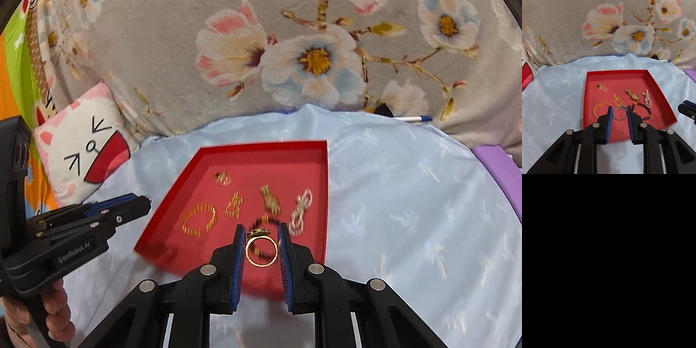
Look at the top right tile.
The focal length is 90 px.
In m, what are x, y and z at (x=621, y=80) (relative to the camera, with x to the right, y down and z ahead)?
(0.050, -0.026, 0.355)

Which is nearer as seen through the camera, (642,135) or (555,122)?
(642,135)

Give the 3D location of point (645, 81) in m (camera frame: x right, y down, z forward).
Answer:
(0.155, -0.022, 0.350)

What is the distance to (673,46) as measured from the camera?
1.260 ft

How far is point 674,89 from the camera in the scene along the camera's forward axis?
32.5cm

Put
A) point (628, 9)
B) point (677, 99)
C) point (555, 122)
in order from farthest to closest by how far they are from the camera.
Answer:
point (677, 99) > point (628, 9) > point (555, 122)

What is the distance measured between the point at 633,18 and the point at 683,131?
477 mm

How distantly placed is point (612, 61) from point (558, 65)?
29.0 cm

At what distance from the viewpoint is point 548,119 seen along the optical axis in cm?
22.6

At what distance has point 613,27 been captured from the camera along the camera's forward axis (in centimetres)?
32.2

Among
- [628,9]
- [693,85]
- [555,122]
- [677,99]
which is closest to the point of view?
[555,122]

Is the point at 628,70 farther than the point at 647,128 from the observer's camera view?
Yes

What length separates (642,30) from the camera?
32.9 centimetres

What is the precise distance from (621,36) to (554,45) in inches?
13.00

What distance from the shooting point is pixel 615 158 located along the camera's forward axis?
162 mm

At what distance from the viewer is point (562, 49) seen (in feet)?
1.23

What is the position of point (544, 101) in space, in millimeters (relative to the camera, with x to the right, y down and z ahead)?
(-247, 56, 266)

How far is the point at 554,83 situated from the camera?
0.32 meters

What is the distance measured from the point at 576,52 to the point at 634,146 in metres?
0.46

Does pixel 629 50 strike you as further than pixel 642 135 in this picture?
Yes

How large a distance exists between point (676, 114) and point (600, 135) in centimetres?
30.4

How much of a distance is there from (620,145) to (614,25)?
0.43m

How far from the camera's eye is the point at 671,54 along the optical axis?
436 millimetres
